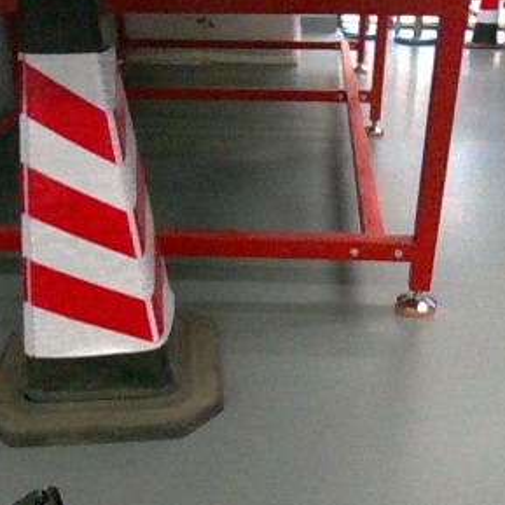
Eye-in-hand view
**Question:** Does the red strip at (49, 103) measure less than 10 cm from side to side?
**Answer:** yep

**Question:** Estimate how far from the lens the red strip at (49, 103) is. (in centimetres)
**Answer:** about 88.5 cm

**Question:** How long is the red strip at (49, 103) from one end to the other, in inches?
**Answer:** about 5.1 in

